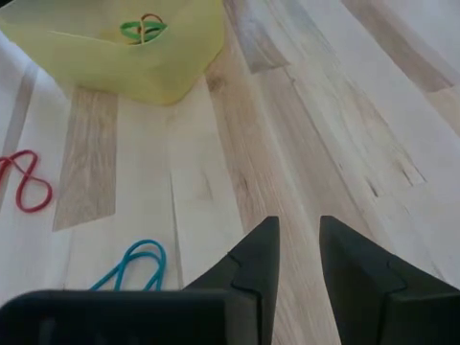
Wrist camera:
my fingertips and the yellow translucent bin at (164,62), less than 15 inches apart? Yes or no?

yes

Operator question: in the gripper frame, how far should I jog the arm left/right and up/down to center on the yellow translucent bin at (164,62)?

left by 4.2 inches / up by 2.0 inches

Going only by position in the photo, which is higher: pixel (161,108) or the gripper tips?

pixel (161,108)

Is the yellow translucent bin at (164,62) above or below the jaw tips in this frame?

above

